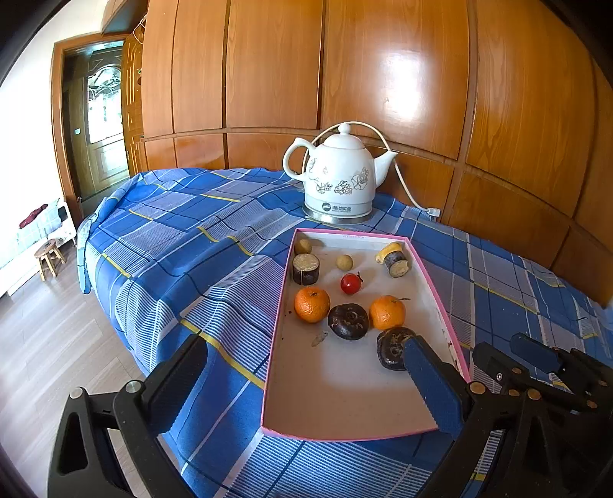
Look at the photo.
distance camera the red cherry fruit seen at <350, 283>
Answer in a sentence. From where the picture was taken, the red cherry fruit seen at <350, 283> is about 11.3 inches away.
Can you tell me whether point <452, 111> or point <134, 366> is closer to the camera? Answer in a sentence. Of point <452, 111> and point <134, 366>, the camera is closer to point <452, 111>.
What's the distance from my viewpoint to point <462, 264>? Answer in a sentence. The estimated depth of point <462, 264> from the camera is 14.9 inches.
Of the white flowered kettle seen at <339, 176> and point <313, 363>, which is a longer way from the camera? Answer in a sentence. Between point <313, 363> and the white flowered kettle seen at <339, 176>, the one that lies farther from the camera is the white flowered kettle seen at <339, 176>.
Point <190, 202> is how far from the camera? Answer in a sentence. The estimated depth of point <190, 202> from the camera is 21.8 inches.
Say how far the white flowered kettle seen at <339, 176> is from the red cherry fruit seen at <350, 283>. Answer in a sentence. The Euclidean distance from the white flowered kettle seen at <339, 176> to the red cherry fruit seen at <350, 283> measures 8.9 inches.
